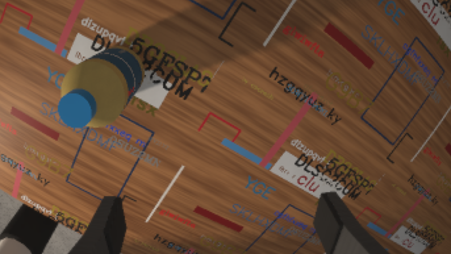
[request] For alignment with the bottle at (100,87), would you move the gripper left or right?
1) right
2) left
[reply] 2
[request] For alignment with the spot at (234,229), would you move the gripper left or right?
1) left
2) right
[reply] 2
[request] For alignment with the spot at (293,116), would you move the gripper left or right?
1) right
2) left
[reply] 1
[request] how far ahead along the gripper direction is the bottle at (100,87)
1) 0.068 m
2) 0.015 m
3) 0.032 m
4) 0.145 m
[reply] 4
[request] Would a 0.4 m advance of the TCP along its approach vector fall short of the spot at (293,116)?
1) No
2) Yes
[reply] 1
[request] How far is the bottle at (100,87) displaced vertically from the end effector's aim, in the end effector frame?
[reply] up: 0.011 m
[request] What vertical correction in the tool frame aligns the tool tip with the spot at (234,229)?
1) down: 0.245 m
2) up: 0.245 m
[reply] 1
